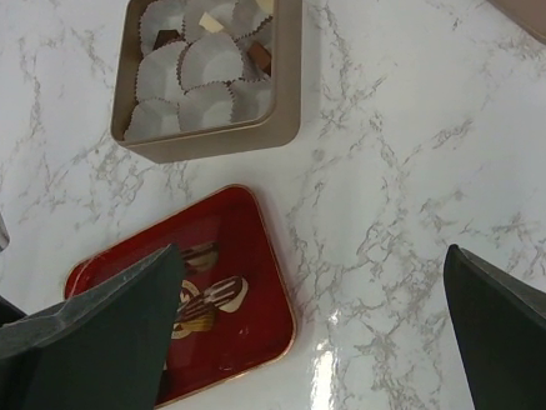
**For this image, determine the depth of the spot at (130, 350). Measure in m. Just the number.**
0.113

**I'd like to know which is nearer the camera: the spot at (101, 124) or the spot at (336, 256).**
spot at (336, 256)

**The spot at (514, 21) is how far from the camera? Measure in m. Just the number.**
0.403

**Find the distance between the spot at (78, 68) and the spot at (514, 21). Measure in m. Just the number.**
0.519

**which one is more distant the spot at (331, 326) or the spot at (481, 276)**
spot at (331, 326)

